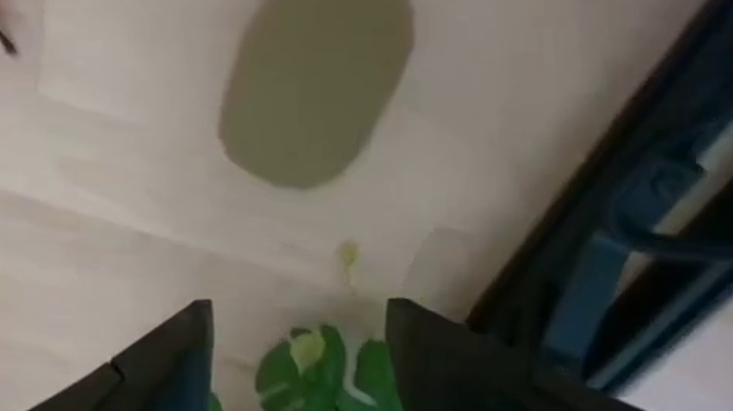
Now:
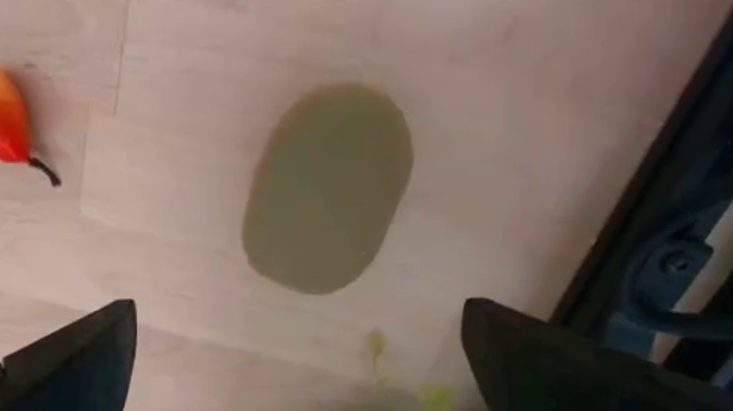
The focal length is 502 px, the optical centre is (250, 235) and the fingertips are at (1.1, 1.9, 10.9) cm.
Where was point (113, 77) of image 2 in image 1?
out of view
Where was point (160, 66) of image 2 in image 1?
out of view
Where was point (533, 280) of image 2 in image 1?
[518, 194]
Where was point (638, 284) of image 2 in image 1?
[624, 201]
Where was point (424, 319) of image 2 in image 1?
[401, 228]
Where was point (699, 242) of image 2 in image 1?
[692, 161]
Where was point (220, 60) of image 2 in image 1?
out of view
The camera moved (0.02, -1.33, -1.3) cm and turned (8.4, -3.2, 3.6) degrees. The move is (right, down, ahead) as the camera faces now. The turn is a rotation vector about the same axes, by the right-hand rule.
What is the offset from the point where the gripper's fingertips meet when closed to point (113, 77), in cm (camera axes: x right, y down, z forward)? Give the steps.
Same point in image 1: out of view, so can't triangulate
Estimated depth ≈ 18.9 cm
Right of the camera = (x - centre x) × depth / focal length = (113 - 250) × 18.9 / 502 = -5.2 cm
Down from the camera = (y - centre y) × depth / focal length = (77 - 235) × 18.9 / 502 = -5.9 cm
Offset = (right, down, depth) - fingertips = (-5.2, -5.9, 18.9) - (1.1, 1.9, 10.9) = (-6.3, -7.8, 8.0) cm
Between the fingers? no
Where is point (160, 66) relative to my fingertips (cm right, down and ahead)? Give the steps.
Same point in image 1: out of view, so can't triangulate
Estimated depth ≈ 18.6 cm
Right of the camera = (x - centre x) × depth / focal length = (160 - 250) × 18.6 / 502 = -3.3 cm
Down from the camera = (y - centre y) × depth / focal length = (66 - 235) × 18.6 / 502 = -6.3 cm
Offset = (right, down, depth) - fingertips = (-3.3, -6.3, 18.6) - (1.1, 1.9, 10.9) = (-4.4, -8.2, 7.7) cm
Between the fingers? no
